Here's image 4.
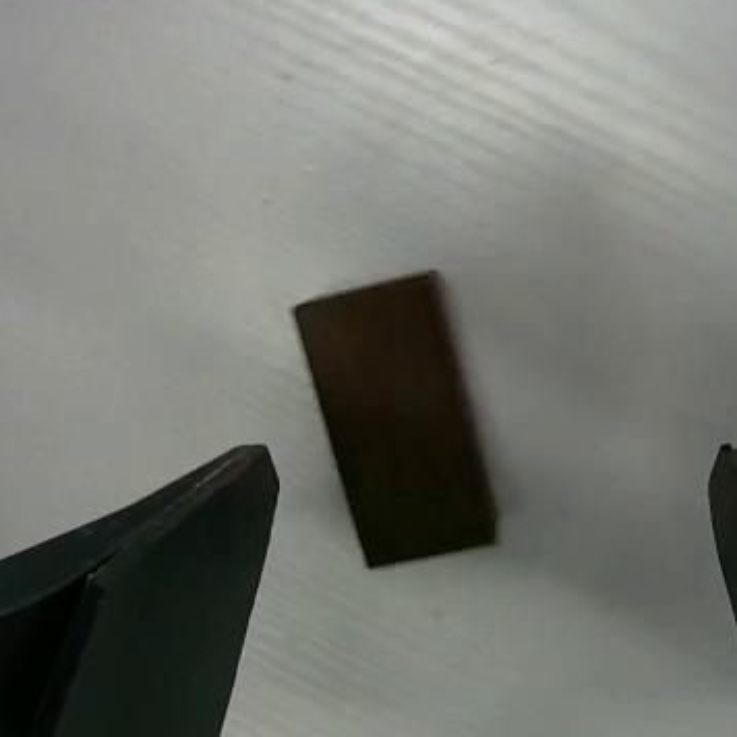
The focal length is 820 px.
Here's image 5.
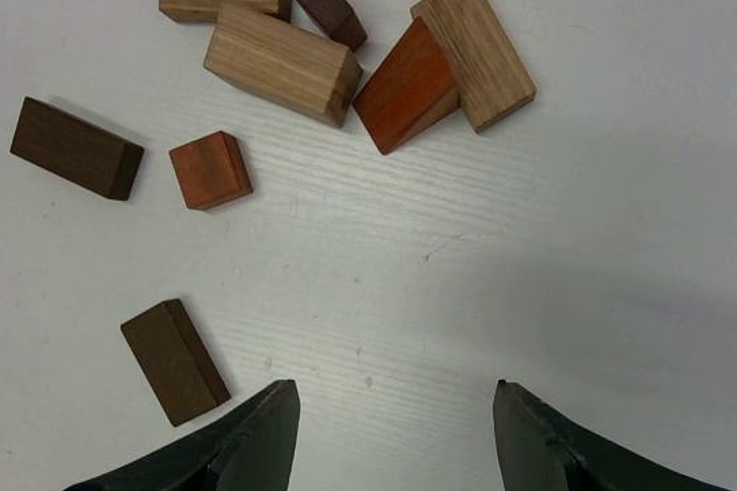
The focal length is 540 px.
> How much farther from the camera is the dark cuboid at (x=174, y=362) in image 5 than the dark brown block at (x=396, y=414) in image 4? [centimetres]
8.7
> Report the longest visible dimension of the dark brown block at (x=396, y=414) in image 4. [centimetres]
6.3
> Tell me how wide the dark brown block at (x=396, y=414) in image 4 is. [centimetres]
3.3
